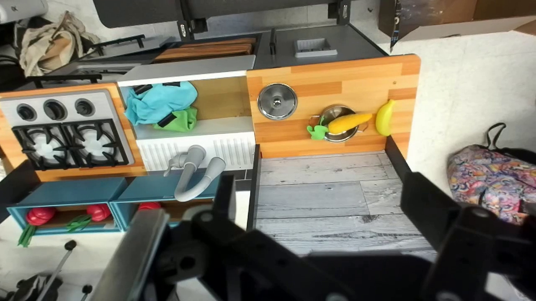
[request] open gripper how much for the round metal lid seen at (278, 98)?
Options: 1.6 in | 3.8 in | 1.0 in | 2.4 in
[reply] 3.8 in
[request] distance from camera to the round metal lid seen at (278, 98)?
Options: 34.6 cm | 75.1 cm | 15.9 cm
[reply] 75.1 cm
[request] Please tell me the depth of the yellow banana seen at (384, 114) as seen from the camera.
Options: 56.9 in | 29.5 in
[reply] 29.5 in
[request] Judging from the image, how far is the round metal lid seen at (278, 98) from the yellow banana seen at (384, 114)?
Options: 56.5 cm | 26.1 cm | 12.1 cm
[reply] 26.1 cm
